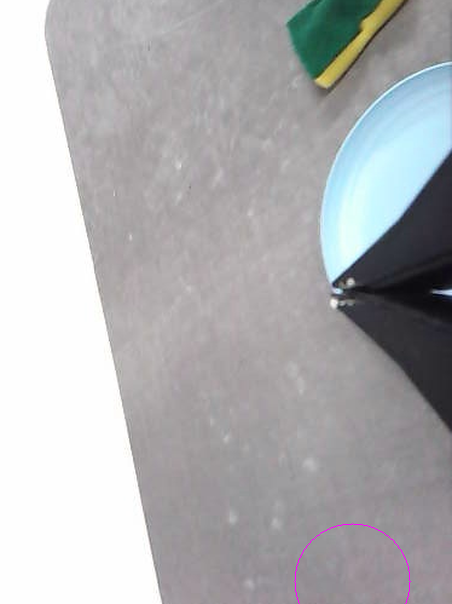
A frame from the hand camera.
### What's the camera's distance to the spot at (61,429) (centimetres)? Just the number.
73.9

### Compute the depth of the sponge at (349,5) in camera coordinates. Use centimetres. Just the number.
42.4

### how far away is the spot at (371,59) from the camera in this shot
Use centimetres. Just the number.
45.1

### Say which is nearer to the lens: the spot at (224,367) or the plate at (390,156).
plate at (390,156)

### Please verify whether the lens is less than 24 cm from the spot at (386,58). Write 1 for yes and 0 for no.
0

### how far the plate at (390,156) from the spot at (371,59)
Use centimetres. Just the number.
9.0

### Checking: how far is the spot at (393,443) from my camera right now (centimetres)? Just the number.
43.2

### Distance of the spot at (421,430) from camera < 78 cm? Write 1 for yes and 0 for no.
1

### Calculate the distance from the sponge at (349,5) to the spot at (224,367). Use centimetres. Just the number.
37.2

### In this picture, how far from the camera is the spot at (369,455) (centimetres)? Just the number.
45.1

